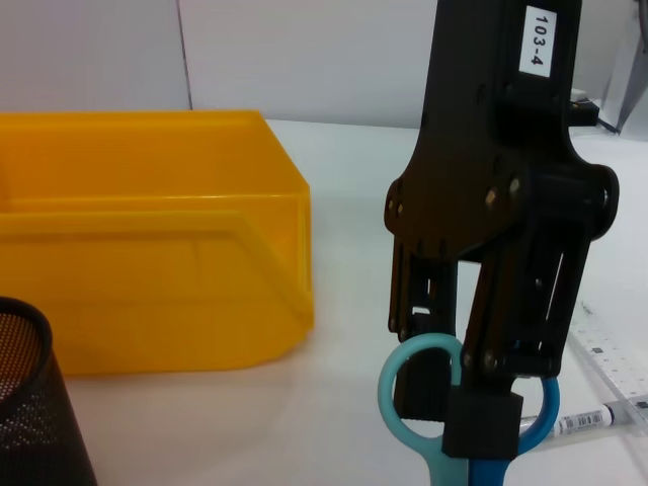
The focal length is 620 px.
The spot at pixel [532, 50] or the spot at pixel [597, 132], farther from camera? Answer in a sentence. Between the spot at pixel [532, 50] and the spot at pixel [597, 132], the greater distance from the camera belongs to the spot at pixel [597, 132].
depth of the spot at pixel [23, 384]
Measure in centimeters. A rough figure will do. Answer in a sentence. Along the camera's viewing axis, the spot at pixel [23, 384] is 23 centimetres out.
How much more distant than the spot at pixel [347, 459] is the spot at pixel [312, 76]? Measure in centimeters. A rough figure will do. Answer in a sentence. The front-to-back separation from the spot at pixel [347, 459] back to the spot at pixel [312, 76] is 38 centimetres.
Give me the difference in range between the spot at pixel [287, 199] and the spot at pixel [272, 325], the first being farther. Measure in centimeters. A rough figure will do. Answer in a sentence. From the viewpoint, the spot at pixel [287, 199] is farther than the spot at pixel [272, 325] by approximately 9 centimetres.
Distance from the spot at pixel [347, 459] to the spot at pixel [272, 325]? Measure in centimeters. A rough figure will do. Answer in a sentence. Between the spot at pixel [272, 325] and the spot at pixel [347, 459], the distance is 8 centimetres.
